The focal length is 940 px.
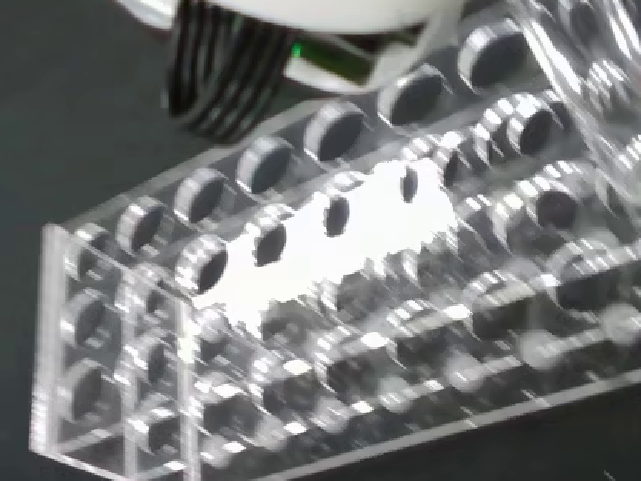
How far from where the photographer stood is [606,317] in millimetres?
269

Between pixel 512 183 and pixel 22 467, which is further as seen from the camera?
pixel 22 467

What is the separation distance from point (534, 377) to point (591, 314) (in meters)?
0.024

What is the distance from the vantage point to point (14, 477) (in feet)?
1.247

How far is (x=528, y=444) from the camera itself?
27.1 centimetres

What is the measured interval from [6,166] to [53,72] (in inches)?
2.14

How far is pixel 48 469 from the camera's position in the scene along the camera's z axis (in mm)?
371

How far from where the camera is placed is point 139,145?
42.2 cm

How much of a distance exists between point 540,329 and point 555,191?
0.043 m

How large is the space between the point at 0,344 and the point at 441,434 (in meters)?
0.227

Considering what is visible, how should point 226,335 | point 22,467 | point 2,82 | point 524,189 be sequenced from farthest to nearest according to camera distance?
point 2,82 > point 22,467 > point 226,335 > point 524,189

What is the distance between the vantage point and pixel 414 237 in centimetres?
30.7

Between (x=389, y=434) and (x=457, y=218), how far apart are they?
71 millimetres

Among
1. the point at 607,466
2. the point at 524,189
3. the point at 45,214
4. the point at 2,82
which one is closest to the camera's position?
the point at 607,466

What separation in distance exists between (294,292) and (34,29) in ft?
0.895

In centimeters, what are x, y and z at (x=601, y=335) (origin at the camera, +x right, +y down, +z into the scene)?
(7.9, 2.7, 26.9)

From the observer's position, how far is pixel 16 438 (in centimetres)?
38.9

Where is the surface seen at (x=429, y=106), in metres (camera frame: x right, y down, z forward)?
(0.038, -0.047, 0.337)

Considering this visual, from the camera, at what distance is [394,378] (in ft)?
0.972

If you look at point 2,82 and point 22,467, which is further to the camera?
point 2,82

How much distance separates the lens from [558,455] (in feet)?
0.871

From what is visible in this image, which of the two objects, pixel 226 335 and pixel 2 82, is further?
pixel 2 82

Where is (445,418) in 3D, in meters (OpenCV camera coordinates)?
(0.038, 0.054, 0.285)
